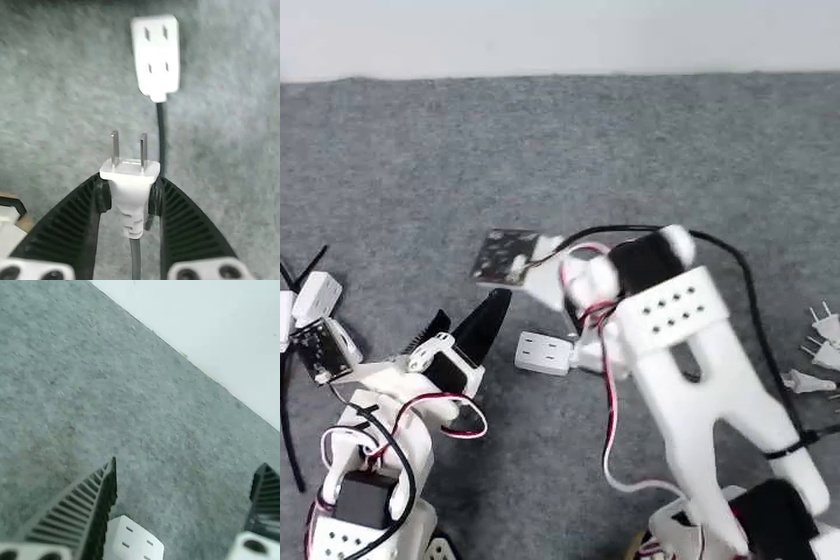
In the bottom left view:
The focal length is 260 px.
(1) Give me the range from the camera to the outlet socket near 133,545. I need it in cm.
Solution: The outlet socket near 133,545 sits about 19 centimeters away.
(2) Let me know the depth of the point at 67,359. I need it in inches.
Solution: It's 11 inches away.
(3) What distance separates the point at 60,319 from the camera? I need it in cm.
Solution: It's roughly 30 centimeters from the lens.
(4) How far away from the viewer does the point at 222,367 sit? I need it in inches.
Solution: 19 inches from the camera.
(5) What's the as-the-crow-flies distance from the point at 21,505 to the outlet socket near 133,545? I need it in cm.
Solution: 8 centimeters or so.
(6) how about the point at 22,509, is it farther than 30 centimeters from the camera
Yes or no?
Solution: no
